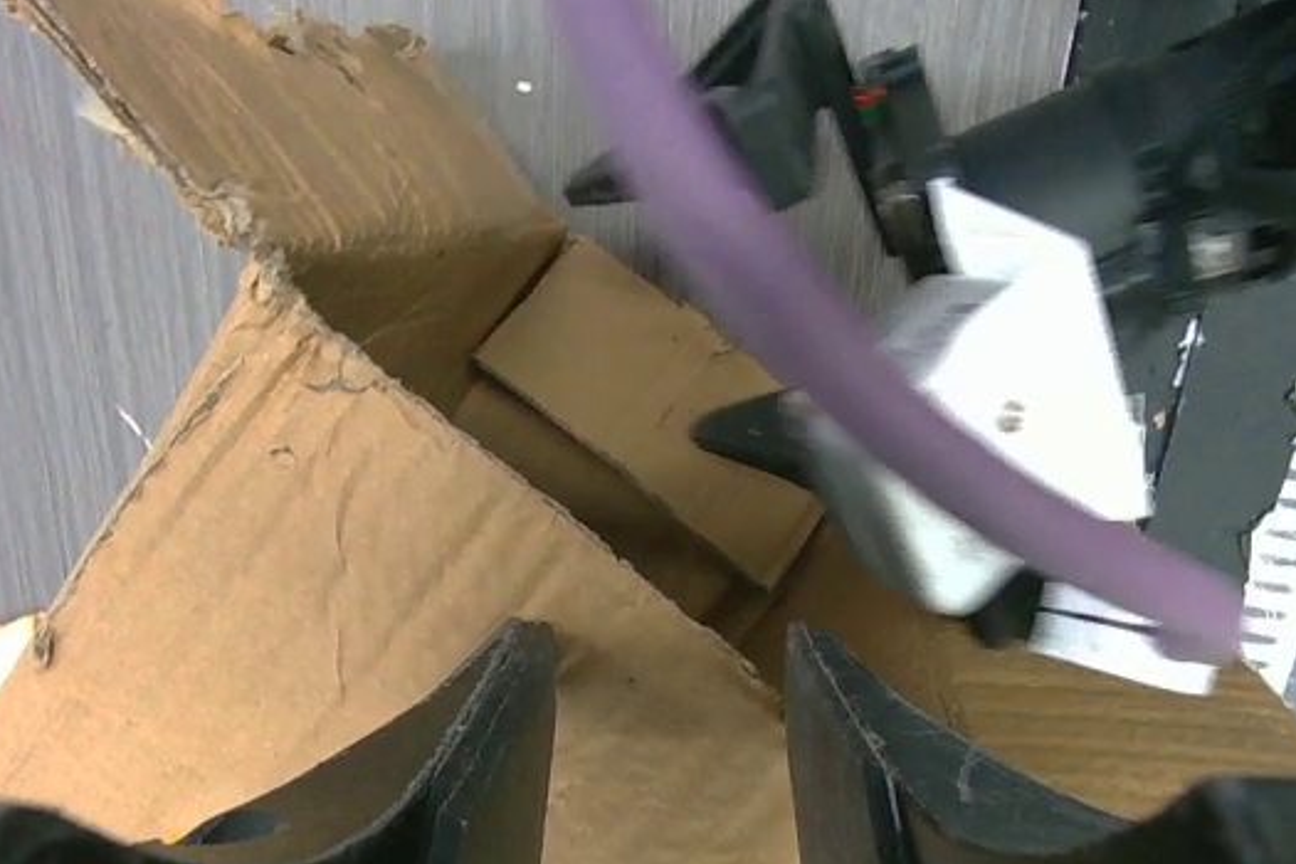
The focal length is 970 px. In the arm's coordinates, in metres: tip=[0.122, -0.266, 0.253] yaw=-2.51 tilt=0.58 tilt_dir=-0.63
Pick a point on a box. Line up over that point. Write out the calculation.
Box: at (423, 443)
Spot straight below the gripper: (670, 632)
Offset right in the image ≈ -0.038 m
Offset up in the image ≈ 0.029 m
Image right, in the arm's axes = (cos(yaw), sin(yaw)) = (cos(-2.51), sin(-2.51)) = (-0.807, -0.590)
Image up, in the arm's axes = (-sin(yaw), cos(yaw)) = (0.590, -0.807)
Move = offset right × image right + offset up × image up = -0.038 × (-0.807, -0.590) + 0.029 × (0.590, -0.807) = (0.048, -0.001) m
Target = tip + move = (0.122, -0.266) + (0.048, -0.001) = (0.170, -0.267) m
Distance to move = √(0.048² + (-0.001)²) = 0.048 m
Lined up to begin with (within 0.02 m)? 0.048 ≥ 0.02, so no
